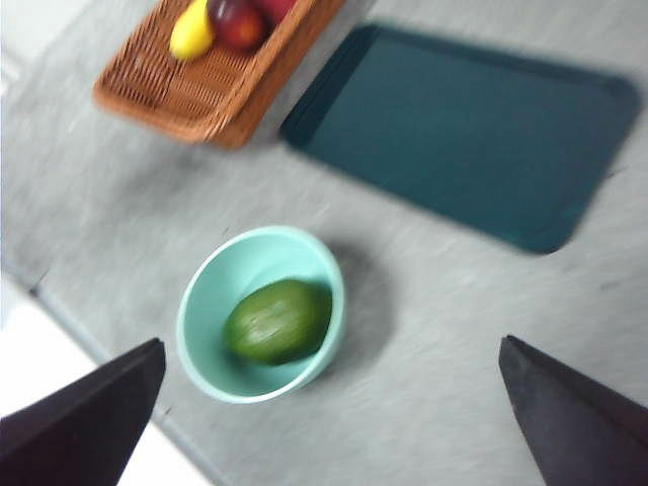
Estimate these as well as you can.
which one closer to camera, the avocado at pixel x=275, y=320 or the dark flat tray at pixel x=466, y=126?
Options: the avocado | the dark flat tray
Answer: the avocado
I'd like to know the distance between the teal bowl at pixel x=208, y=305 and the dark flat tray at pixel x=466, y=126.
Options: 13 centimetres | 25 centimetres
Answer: 25 centimetres
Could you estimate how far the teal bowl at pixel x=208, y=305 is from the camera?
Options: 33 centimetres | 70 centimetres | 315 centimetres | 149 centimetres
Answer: 33 centimetres
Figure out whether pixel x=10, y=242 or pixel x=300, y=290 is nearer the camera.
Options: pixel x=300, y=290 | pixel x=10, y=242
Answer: pixel x=300, y=290
